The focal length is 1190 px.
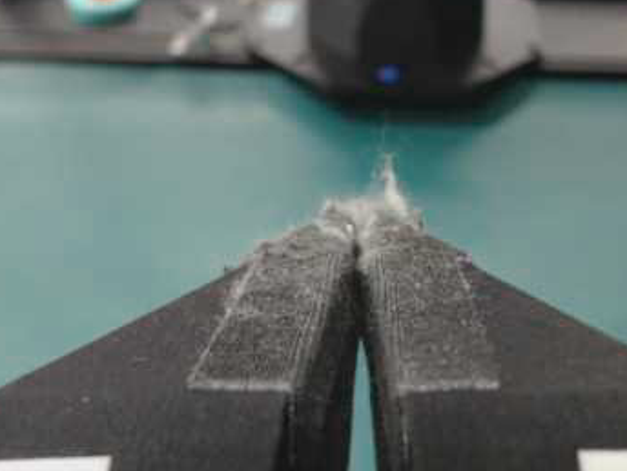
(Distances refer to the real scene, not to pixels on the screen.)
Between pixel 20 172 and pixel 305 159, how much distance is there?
170 mm

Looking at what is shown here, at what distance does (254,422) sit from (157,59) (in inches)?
30.05

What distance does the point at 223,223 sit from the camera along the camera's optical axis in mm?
668

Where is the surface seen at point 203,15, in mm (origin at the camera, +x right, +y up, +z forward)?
(-82, 163, 881)

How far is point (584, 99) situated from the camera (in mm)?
788

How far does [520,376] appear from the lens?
0.09 meters

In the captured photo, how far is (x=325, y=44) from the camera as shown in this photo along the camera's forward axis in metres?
0.81

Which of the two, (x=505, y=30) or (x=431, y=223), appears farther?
(x=505, y=30)

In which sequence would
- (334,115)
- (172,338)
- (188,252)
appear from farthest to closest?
(334,115) > (188,252) > (172,338)

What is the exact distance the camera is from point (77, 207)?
0.68m

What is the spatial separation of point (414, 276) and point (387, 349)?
0.02 meters

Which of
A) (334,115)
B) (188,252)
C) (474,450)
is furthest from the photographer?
(334,115)

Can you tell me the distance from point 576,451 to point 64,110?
0.73 m

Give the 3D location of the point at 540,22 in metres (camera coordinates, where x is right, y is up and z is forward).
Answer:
(0.170, 0.159, 0.878)

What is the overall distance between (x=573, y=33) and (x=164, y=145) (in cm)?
32.3

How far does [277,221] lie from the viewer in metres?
0.67

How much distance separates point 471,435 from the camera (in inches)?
3.27

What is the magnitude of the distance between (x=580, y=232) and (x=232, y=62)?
29.2 centimetres

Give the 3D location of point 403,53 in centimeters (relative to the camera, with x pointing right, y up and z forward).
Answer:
(6.0, 12.1, 78.4)

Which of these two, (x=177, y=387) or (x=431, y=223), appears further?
(x=431, y=223)

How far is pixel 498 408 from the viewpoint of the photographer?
0.09 m

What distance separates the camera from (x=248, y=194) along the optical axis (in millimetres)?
693
